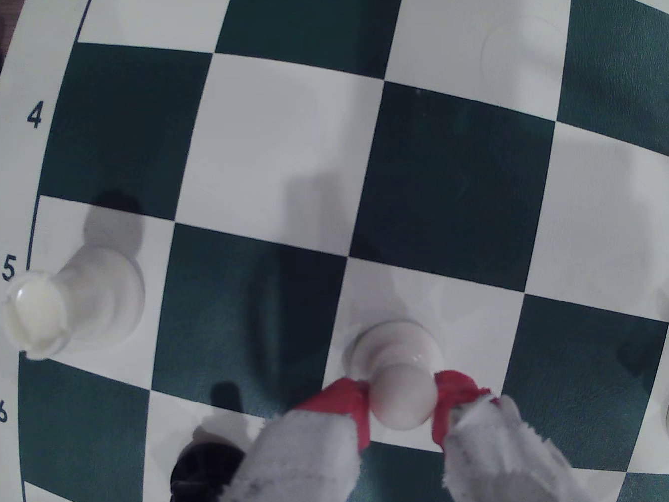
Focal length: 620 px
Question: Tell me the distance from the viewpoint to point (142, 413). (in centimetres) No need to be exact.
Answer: That's 13 centimetres.

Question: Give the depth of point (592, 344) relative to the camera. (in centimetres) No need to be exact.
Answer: Its depth is about 12 centimetres.

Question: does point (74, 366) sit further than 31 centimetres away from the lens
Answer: No.

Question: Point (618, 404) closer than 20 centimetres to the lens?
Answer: Yes.

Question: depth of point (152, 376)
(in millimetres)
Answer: I'd estimate 126 millimetres.

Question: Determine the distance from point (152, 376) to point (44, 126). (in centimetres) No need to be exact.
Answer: I'd say 6 centimetres.

